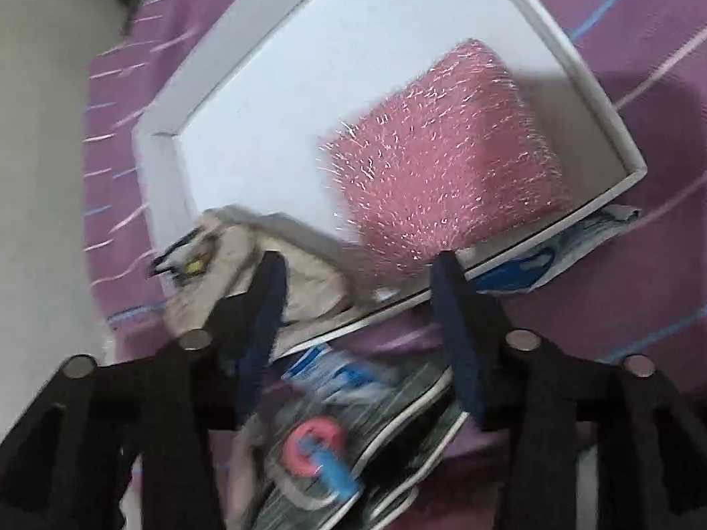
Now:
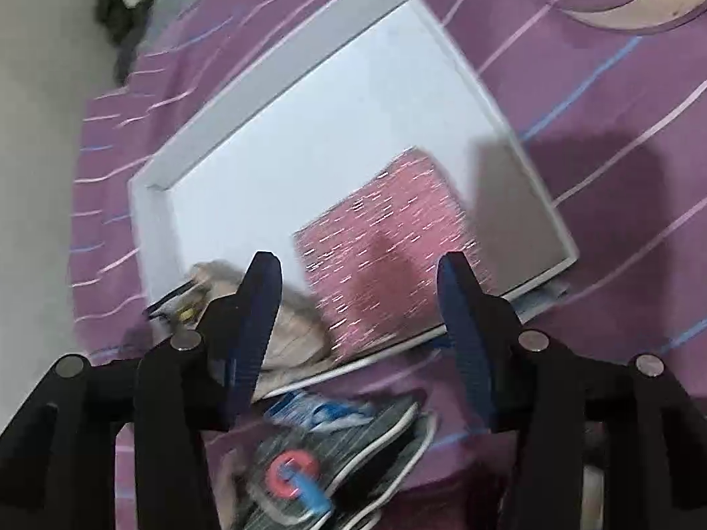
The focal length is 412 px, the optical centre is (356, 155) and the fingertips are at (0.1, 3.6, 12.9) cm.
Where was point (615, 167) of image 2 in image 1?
[673, 70]
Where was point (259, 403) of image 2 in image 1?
[278, 362]
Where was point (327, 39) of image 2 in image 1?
out of view
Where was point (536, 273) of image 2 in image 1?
[605, 187]
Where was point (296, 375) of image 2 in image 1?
[318, 329]
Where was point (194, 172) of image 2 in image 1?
[202, 112]
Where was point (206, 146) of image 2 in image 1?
[211, 82]
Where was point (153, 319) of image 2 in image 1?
[161, 275]
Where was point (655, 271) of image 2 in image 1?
out of view
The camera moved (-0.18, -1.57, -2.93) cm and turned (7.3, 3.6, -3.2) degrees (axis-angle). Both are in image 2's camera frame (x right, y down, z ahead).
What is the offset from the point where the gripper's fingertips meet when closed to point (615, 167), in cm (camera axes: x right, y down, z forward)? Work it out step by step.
In image 1: (673, 70)
Lens distortion: too large to triangulate
Estimated depth ≈ 16.0 cm
Right of the camera ≈ 11.7 cm
Down from the camera ≈ 0.6 cm
From the fingertips = (right, down, depth) - fingertips = (11.7, 0.6, 16.0) - (0.1, 3.6, 12.9) = (11.6, -3.0, 3.1) cm
Is that point where the fingertips would close? no
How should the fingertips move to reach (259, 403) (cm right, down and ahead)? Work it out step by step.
In image 1: (278, 362)
Lens distortion: too large to triangulate
Estimated depth ≈ 21.2 cm
Right of the camera ≈ -5.9 cm
Down from the camera ≈ 15.1 cm
From the fingertips = (right, down, depth) - fingertips = (-5.9, 15.1, 21.2) - (0.1, 3.6, 12.9) = (-6.0, 11.5, 8.3) cm
Is that point where the fingertips would close? no
